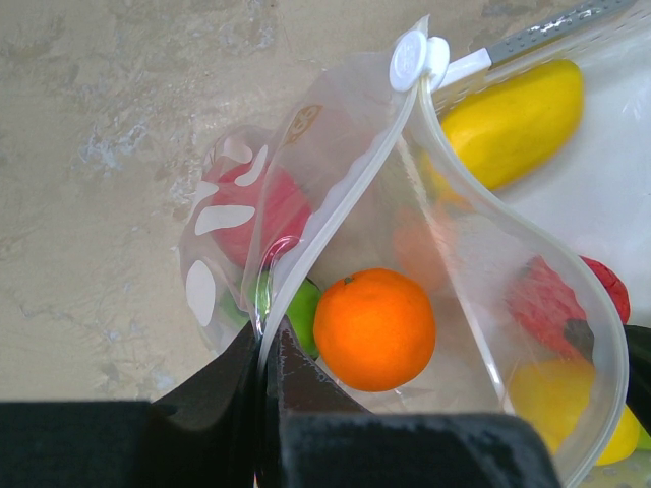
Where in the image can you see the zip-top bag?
[334, 173]

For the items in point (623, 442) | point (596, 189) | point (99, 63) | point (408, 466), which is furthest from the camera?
point (99, 63)

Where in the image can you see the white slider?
(418,59)

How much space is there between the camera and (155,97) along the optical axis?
35.9 centimetres

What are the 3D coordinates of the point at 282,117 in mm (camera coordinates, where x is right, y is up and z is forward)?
(-35, 101, 350)

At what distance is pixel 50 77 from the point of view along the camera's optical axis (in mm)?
367

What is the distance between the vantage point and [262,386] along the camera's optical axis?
0.084 meters

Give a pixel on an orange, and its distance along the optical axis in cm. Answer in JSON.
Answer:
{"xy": [373, 327], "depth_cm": 24.7}

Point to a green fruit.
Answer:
[300, 301]

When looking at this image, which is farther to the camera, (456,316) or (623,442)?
(456,316)

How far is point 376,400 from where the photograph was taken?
357 millimetres

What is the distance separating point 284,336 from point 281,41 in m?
0.295

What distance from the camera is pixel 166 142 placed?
36.1 centimetres

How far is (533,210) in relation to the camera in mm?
333

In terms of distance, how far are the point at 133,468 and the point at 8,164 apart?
45.4 cm

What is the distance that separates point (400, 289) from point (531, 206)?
14.2 centimetres

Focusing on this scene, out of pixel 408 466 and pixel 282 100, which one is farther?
pixel 282 100

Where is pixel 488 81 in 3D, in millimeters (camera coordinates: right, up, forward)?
(102, 102, 281)

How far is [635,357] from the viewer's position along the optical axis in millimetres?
184

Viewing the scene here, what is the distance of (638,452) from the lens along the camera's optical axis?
1.006 ft

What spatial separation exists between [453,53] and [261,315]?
0.950 feet

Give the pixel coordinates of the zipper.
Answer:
[507,219]
